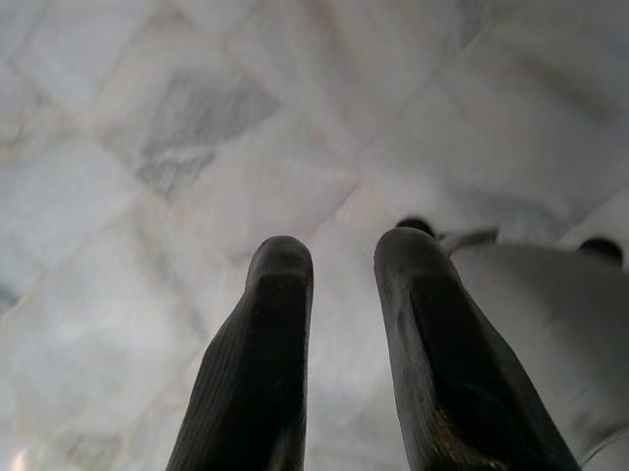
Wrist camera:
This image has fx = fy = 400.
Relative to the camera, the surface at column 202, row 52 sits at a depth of 623 mm.
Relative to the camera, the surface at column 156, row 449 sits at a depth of 675 mm.
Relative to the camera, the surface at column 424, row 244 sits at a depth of 90 mm.
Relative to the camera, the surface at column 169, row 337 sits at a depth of 659 mm.
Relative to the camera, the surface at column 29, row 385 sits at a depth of 683 mm.
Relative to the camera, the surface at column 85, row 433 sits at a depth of 682 mm.
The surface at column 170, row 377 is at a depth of 663 mm.
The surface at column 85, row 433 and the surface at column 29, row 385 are 126 mm apart.
